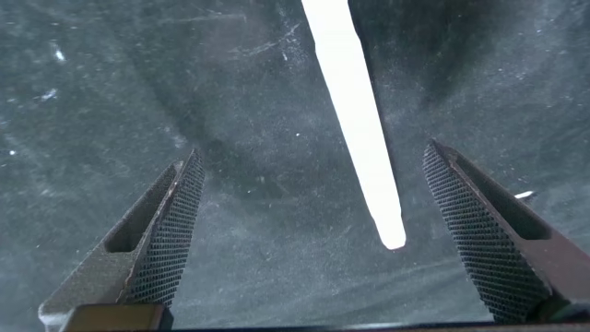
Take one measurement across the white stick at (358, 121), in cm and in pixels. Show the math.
Real size ≈ 1.7 cm
Opposite edges: (340, 127), (379, 116)
Size in the image = √((379 - 340)² + (127 - 116)²) = 41 px
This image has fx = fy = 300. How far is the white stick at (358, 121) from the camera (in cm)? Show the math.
Depth = focal length · real size / size in the image = 300 · 1.7 / 41 = 12.4 cm
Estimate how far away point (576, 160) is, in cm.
16.2
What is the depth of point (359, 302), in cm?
21.9
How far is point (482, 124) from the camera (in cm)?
13.8
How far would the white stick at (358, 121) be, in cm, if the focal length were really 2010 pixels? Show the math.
Depth = focal length · real size / size in the image = 2010 · 1.7 / 41 = 83.3 cm
